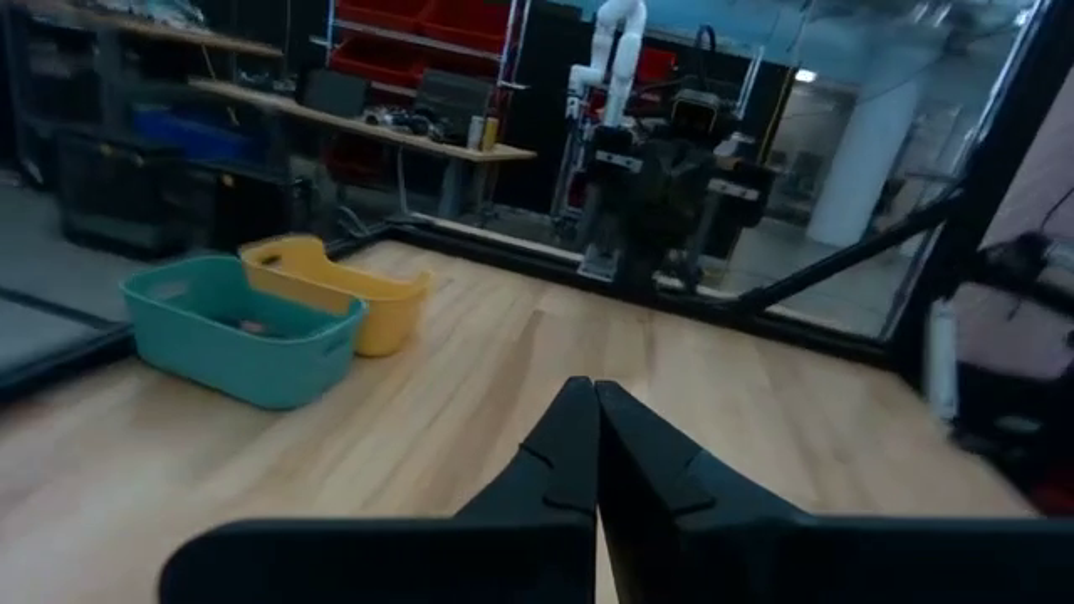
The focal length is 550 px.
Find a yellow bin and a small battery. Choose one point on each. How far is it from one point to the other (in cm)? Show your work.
Yellow bin: at (381, 341), depth ≈ 46.6 cm
Small battery: at (475, 133), depth ≈ 256.0 cm
Offset across the image ≈ 87.0 cm
Depth offset = 256.0 - 46.6 = 209.4 cm
Total distance = √(offset across the image² + depth offset²) = √(87.0² + 209.4²) = 226.8 cm
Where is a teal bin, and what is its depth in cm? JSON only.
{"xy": [244, 341], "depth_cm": 34.8}
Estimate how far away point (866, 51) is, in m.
3.73
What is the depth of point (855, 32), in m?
3.71
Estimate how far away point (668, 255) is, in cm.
75.5
